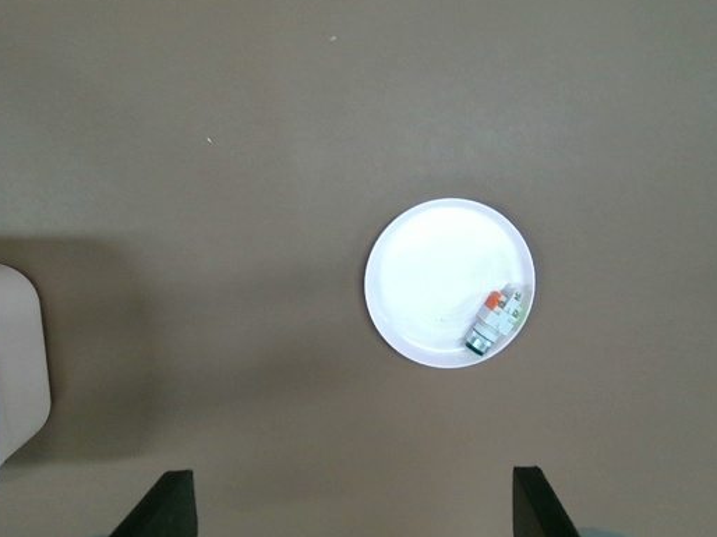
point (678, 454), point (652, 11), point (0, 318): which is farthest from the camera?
point (678, 454)

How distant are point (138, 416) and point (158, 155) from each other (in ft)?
0.954

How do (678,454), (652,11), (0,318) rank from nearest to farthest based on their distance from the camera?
(0,318), (652,11), (678,454)

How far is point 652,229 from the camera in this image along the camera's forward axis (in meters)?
0.583

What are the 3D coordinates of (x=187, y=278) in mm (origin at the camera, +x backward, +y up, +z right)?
(-599, -11, -186)

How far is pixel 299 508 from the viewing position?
62.8 centimetres

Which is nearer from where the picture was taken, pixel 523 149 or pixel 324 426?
pixel 523 149

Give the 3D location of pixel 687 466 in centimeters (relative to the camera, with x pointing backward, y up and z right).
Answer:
(-61.5, -23.8, 39.4)

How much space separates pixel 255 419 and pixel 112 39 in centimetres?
43.1

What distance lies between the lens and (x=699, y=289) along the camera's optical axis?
59.0cm

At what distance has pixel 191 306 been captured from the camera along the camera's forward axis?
602mm

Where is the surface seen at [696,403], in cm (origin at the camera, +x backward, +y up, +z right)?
(-60.6, -16.0, 39.8)

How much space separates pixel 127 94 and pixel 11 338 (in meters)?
0.268

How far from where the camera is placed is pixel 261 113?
577mm

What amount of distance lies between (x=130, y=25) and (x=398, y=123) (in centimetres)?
29.1

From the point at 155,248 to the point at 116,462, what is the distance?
0.251 m

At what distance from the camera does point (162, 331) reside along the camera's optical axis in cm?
60.6

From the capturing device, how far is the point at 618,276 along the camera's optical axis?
0.590m

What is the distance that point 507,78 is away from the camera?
0.568 m

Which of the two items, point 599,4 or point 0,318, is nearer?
point 0,318

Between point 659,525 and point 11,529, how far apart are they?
76.7cm

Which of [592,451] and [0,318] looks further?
[592,451]

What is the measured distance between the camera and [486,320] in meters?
0.567
